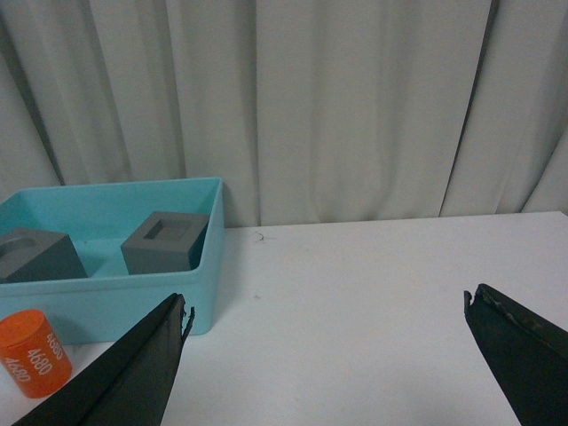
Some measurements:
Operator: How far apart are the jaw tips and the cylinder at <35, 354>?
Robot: The distance separating the cylinder at <35, 354> from the fingertips is 35.9 cm.
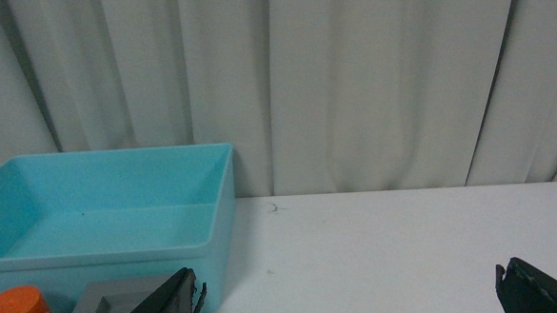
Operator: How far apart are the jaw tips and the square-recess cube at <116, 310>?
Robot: The distance separating the square-recess cube at <116, 310> from the fingertips is 31.3 cm.
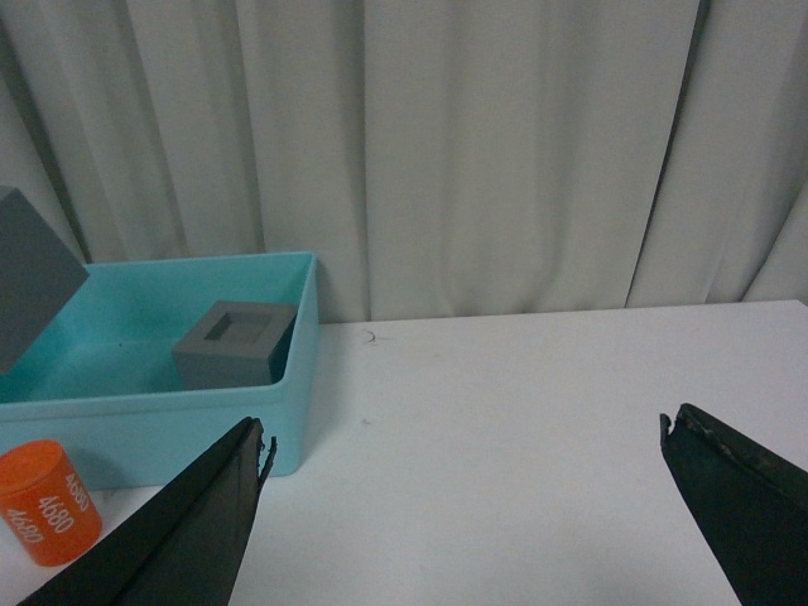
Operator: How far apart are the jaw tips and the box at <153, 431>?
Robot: The distance separating the box at <153, 431> from the fingertips is 34.8 cm.
